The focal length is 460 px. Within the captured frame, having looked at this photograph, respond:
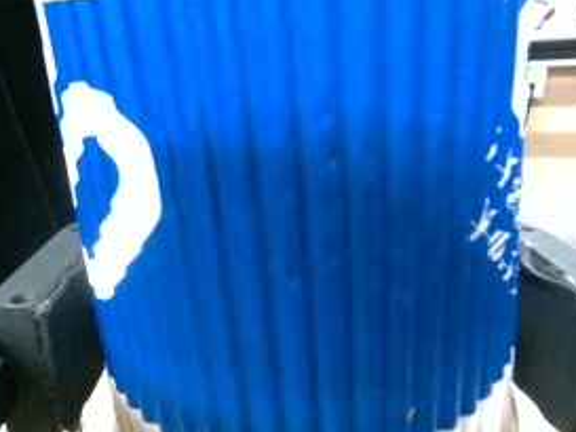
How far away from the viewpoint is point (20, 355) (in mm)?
64

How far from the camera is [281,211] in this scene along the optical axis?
0.05m

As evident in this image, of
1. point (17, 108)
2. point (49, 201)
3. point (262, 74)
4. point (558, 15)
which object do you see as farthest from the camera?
point (558, 15)

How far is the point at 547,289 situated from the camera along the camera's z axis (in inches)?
2.95

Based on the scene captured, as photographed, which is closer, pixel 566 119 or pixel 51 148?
pixel 51 148

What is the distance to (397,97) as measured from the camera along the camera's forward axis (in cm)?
4.6

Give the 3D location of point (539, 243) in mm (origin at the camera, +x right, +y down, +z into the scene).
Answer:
(44, 5, 83)

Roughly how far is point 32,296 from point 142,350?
1.9 cm

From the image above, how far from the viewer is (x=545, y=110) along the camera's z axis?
1291 mm

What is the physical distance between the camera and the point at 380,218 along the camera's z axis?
0.163 feet

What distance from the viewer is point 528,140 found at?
1.34m

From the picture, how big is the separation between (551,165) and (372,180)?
1499 mm

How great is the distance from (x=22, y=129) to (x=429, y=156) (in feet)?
4.04

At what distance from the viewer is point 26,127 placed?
3.537ft

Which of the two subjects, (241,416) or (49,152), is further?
(49,152)

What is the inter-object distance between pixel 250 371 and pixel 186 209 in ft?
0.07

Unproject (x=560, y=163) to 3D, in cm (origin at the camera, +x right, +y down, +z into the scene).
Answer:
(76.3, -14.9, 133.6)

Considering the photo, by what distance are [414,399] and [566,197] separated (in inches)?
60.08

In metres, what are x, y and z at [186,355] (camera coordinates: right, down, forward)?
(-0.013, 0.017, 0.056)

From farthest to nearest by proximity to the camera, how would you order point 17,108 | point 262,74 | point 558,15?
1. point 558,15
2. point 17,108
3. point 262,74

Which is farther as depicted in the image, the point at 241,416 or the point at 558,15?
the point at 558,15

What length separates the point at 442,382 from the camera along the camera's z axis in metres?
0.06

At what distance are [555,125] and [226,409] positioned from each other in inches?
57.99
